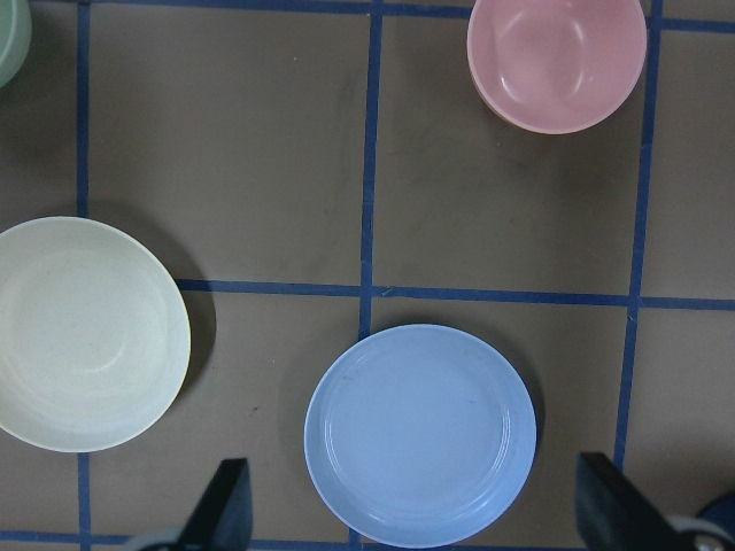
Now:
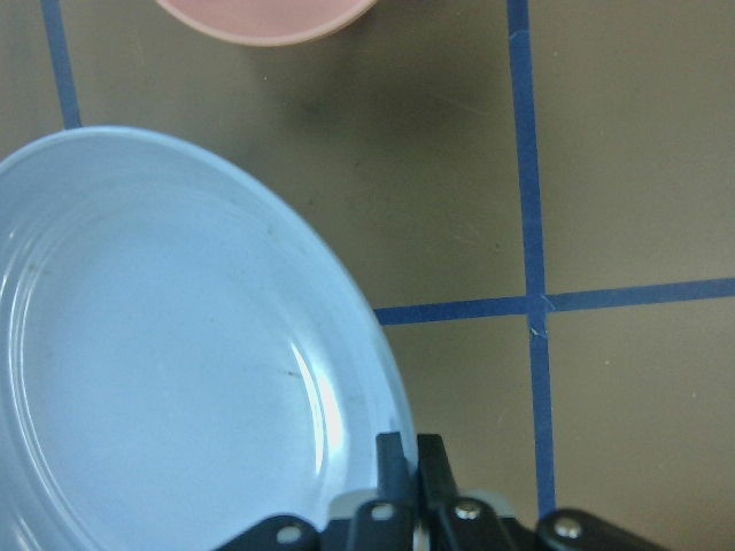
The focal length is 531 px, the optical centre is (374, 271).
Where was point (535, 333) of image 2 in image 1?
[631, 319]
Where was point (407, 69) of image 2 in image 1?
[581, 154]
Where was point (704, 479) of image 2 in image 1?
[715, 422]
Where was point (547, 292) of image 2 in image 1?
[640, 294]
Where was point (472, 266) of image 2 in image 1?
[600, 274]
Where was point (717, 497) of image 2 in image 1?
[721, 434]
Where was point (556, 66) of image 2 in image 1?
[663, 166]
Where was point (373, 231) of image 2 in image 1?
[545, 244]
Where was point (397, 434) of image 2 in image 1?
on the gripper
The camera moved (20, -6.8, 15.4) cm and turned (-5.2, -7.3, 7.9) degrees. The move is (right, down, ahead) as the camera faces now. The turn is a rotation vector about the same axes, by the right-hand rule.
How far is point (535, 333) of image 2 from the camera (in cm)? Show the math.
Same point in image 1: (631, 319)
Lens distortion: small
Without the rotation = (631, 319) rotated by (5.2, 7.3, -7.9) degrees = (721, 229)
Shift in x = 721 - 535 = 186 px
Pixels from centre = 721 - 374 = 347 px
Depth = (focal length × move right - pixels from centre × move ahead) / shift = (531 × 20 - 347 × 15.4) / 186 = (10620 - 5343.8) / 186 = 5276.2 / 186 = 28.4 cm
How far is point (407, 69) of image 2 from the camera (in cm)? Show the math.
Same point in image 1: (581, 154)
Lens distortion: small
Without the rotation = (581, 154) rotated by (5.2, 7.3, -7.9) degrees = (647, 59)
Shift in x = 647 - 407 = 240 px
Pixels from centre = 647 - 374 = 273 px
Depth = (focal length × move right - pixels from centre × move ahead) / shift = (531 × 20 - 273 × 15.4) / 240 = (10620 - 4204.2) / 240 = 6415.8 / 240 = 26.7 cm
